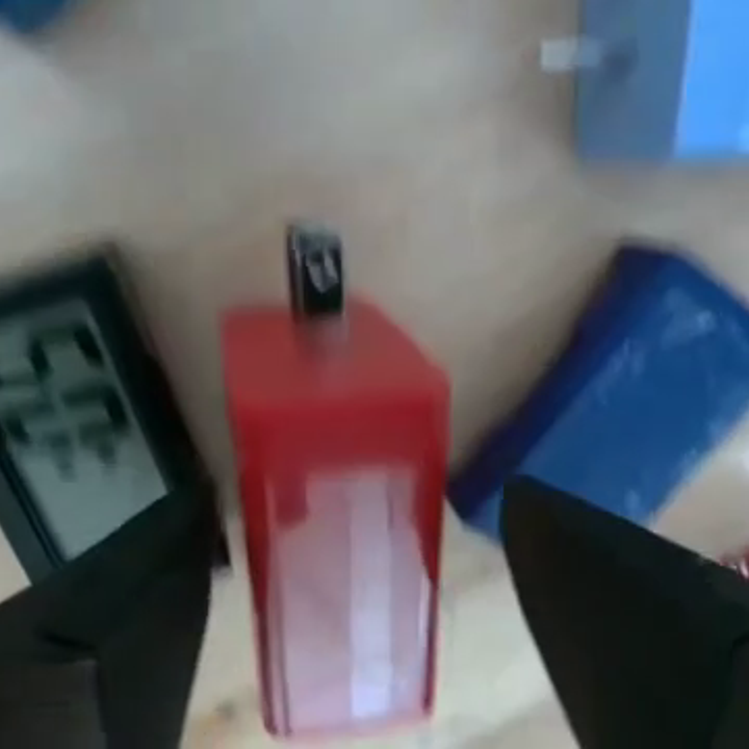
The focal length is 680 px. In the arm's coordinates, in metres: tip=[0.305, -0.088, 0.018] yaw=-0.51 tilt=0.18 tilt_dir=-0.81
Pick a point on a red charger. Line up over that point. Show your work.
Red charger: at (336, 385)
Where the gripper would land: (355, 499)
Error right in the image ≈ -0.007 m
Error up in the image ≈ 0.027 m
Image right, in the arm's axes = (cos(yaw), sin(yaw)) = (cos(-0.51), sin(-0.51)) = (0.873, -0.488)
Image up, in the arm's axes = (-sin(yaw), cos(yaw)) = (0.488, 0.873)
Move = error right · image right + error up · image up = -0.007 · (0.873, -0.488) + 0.027 · (0.488, 0.873) = (0.007, 0.027) m
Target = tip + move = (0.305, -0.088) + (0.007, 0.027) = (0.312, -0.061) m
Distance to move = √(0.007² + 0.027²) = 0.028 m
Lined up before the move (within 0.02 m)? 0.028 ≥ 0.02, so no
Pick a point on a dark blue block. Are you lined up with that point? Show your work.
Dark blue block: at (673, 356)
Where the gripper would land: (355, 499)
Error right in the image ≈ 0.060 m
Error up in the image ≈ 0.018 m
Image right, in the arm's axes = (cos(yaw), sin(yaw)) = (cos(-0.51), sin(-0.51)) = (0.873, -0.488)
Image up, in the arm's axes = (-sin(yaw), cos(yaw)) = (0.488, 0.873)
Move = error right · image right + error up · image up = 0.060 · (0.873, -0.488) + 0.018 · (0.488, 0.873) = (0.061, -0.014) m
Target = tip + move = (0.305, -0.088) + (0.061, -0.014) = (0.366, -0.102) m
Distance to move = √(0.061² + (-0.014)²) = 0.063 m
Lined up (within 0.02 m)? 0.063 ≥ 0.02, so no
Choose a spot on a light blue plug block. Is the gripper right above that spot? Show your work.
Light blue plug block: at (729, 80)
Where the gripper would land: (355, 499)
Error right in the image ≈ 0.051 m
Error up in the image ≈ 0.063 m
Image right, in the arm's axes = (cos(yaw), sin(yaw)) = (cos(-0.51), sin(-0.51)) = (0.873, -0.488)
Image up, in the arm's axes = (-sin(yaw), cos(yaw)) = (0.488, 0.873)
Move = error right · image right + error up · image up = 0.051 · (0.873, -0.488) + 0.063 · (0.488, 0.873) = (0.075, 0.030) m
Target = tip + move = (0.305, -0.088) + (0.075, 0.030) = (0.380, -0.058) m
Distance to move = √(0.075² + 0.030²) = 0.081 m
Lined up (within 0.02 m)? 0.081 ≥ 0.02, so no
